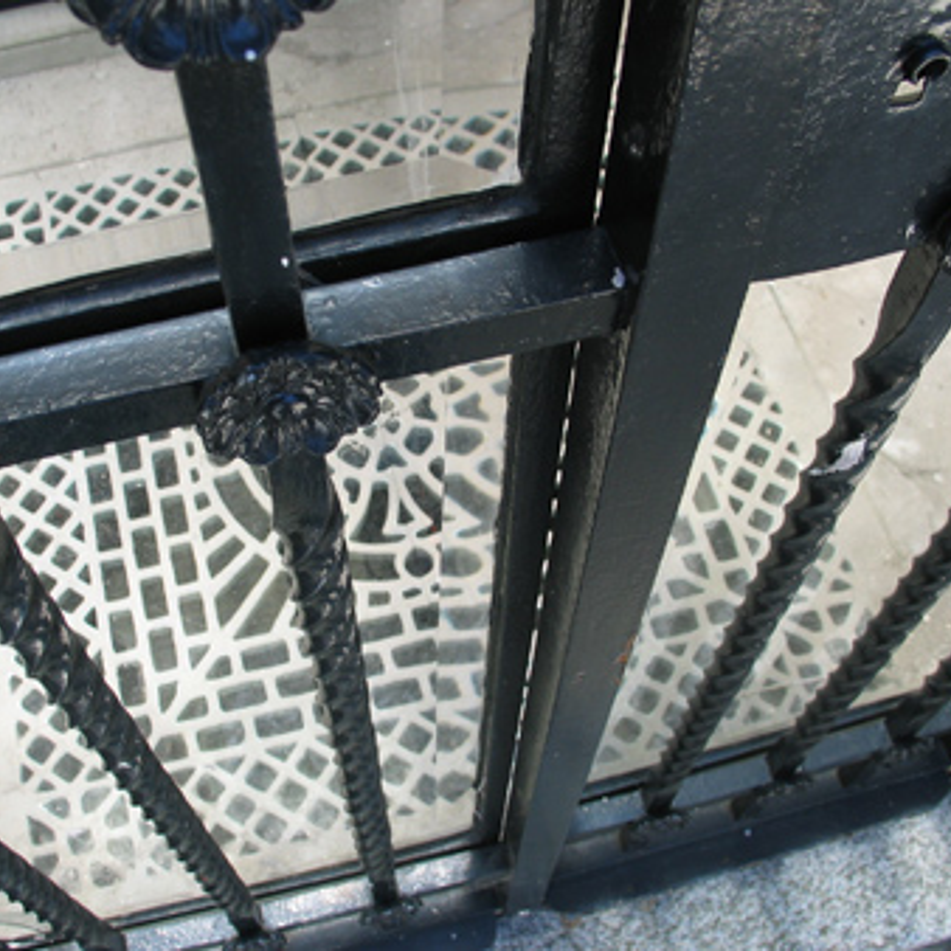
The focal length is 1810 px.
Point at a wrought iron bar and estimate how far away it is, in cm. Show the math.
Pixel: (822, 496)
Edge pixels: (654, 811), (941, 249)
Size in the image = sqrt((941 - 654)**2 + (811 - 249)**2) = 631 px
Physical size ~ 41.6 cm
Depth = focal length * physical size / size in the image = 1810 * 41.6 / 631 = 119.3 cm
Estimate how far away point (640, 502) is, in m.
1.139
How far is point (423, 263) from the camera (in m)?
0.963
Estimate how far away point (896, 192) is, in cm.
96.7
